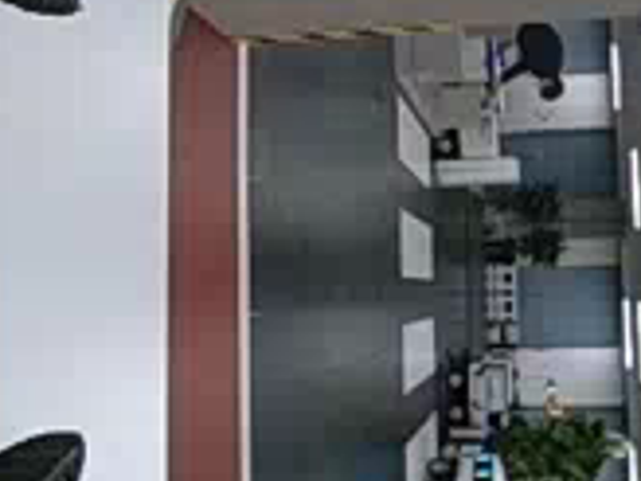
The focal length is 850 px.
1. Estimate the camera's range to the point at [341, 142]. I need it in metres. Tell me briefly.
4.87 meters or so.
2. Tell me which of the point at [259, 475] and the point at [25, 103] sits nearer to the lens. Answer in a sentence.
The point at [25, 103] is closer.
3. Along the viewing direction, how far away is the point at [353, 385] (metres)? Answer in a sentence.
That's 4.96 meters.
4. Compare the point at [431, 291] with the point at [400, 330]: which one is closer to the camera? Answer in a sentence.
The point at [400, 330] is the nearer one.
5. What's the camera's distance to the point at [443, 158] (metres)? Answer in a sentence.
The camera is 9.02 meters from the point at [443, 158].
